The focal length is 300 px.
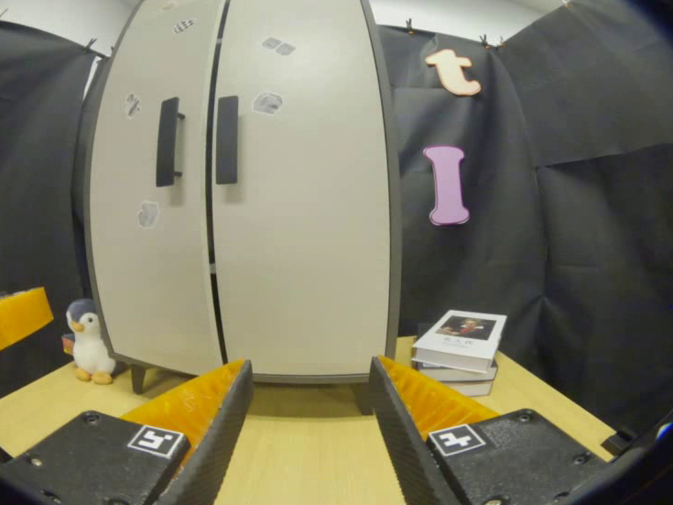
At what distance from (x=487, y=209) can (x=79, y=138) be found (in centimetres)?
134.7

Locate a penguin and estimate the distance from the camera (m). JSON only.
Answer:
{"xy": [90, 345], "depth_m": 0.436}

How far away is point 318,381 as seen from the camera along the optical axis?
43.2cm

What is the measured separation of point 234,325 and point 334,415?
28.0 cm

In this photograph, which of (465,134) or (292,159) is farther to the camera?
(465,134)

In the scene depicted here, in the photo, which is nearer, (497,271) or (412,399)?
(412,399)

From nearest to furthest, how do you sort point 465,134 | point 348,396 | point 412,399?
point 412,399 < point 348,396 < point 465,134

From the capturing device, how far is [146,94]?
0.336 m

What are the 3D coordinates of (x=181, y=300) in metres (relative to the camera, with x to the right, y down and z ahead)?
(-0.227, 0.082, 0.386)

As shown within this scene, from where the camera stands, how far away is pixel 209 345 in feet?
1.302

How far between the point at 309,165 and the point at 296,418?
492mm

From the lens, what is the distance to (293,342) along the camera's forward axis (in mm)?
417

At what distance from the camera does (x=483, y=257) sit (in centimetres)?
94.7

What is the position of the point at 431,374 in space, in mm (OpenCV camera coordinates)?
(206, 288, 546)

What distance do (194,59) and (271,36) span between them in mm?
130

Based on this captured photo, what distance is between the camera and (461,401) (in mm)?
99

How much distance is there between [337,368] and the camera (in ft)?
1.407

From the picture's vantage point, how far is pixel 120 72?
0.327 m
